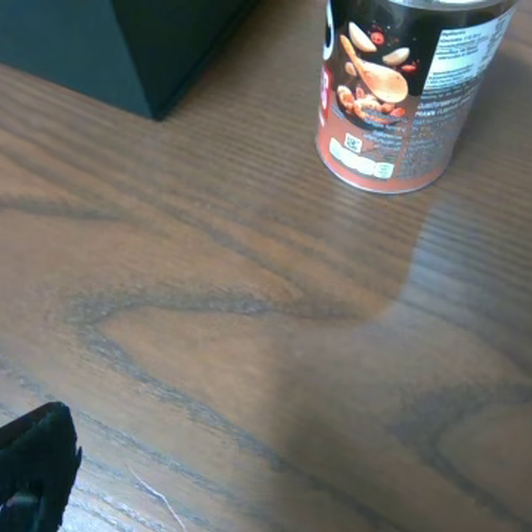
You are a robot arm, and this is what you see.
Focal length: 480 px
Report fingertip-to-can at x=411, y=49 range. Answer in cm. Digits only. 12.5
